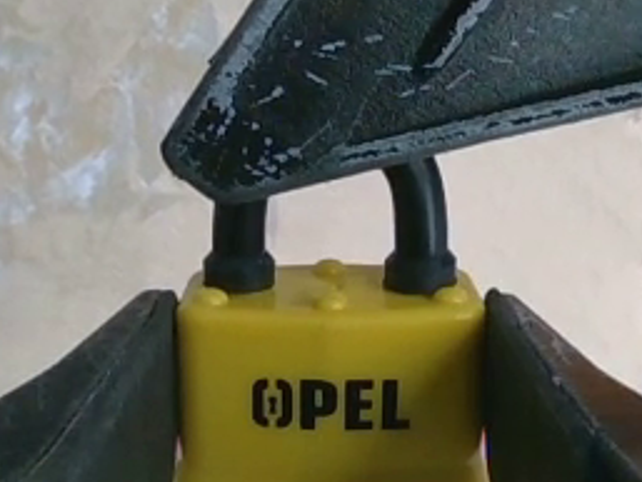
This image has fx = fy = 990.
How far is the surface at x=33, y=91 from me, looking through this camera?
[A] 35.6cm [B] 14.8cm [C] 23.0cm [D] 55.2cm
[A]
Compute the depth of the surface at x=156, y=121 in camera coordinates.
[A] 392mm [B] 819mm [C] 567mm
[A]
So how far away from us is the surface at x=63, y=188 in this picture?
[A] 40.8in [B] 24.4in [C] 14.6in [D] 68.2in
[C]
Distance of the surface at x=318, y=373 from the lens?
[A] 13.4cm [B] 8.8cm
[A]
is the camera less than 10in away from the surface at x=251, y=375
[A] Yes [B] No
[A]
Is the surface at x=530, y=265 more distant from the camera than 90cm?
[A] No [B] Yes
[A]
